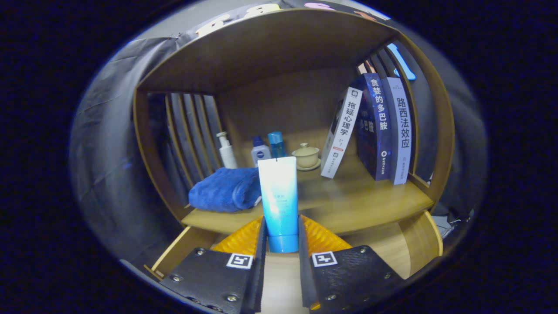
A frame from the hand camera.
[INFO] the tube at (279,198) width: 3.2 centimetres
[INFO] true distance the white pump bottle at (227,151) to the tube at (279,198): 36.1 centimetres
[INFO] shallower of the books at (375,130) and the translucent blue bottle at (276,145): The books
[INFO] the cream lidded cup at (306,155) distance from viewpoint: 38.9 centimetres
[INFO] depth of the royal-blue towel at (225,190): 26.6 centimetres
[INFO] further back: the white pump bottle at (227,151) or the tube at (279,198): The white pump bottle
